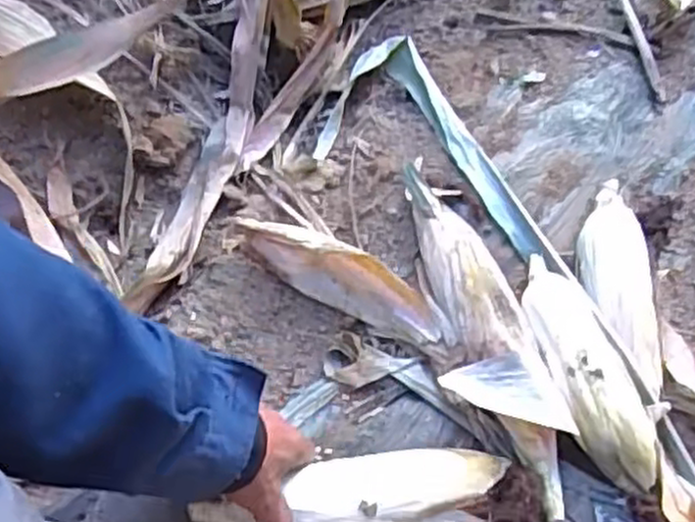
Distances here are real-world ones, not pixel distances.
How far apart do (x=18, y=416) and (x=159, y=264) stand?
40.9cm

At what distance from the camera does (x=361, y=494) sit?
653 mm

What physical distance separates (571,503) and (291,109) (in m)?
0.520

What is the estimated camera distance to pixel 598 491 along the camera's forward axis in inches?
27.31

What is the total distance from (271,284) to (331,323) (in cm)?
7.5

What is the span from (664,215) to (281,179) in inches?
16.70

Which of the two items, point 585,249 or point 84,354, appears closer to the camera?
point 84,354

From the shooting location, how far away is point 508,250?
83.3 centimetres

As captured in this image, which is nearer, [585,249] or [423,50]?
[585,249]

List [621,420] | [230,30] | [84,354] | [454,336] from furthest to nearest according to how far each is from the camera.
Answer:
[230,30], [454,336], [621,420], [84,354]

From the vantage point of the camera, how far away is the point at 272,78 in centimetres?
95.4

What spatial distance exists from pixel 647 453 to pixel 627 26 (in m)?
0.585

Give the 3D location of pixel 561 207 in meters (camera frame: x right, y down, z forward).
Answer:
(0.236, -0.059, 0.862)

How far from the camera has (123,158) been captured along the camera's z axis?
869 mm

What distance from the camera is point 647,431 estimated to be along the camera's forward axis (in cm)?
65.6

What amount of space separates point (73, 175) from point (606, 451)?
61.4 centimetres

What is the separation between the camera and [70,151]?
34.10 inches

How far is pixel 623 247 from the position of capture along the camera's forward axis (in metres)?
0.786

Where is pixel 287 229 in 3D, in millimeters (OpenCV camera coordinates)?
(-59, -31, 761)

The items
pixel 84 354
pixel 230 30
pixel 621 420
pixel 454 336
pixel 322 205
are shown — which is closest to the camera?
pixel 84 354

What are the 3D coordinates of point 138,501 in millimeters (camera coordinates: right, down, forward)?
(-180, 208, 664)

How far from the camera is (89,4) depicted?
0.875m

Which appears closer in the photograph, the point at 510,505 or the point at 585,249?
the point at 510,505
